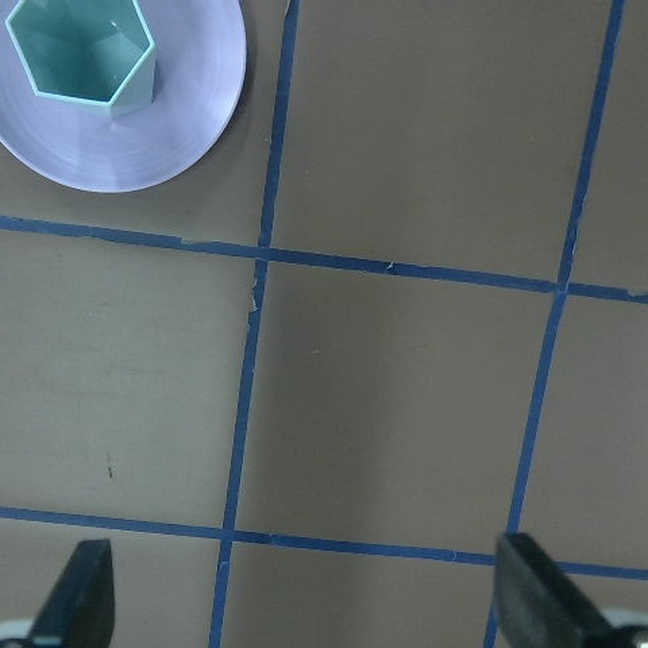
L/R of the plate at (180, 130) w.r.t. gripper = left
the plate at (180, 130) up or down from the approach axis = up
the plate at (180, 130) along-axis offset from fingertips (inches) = 13.0
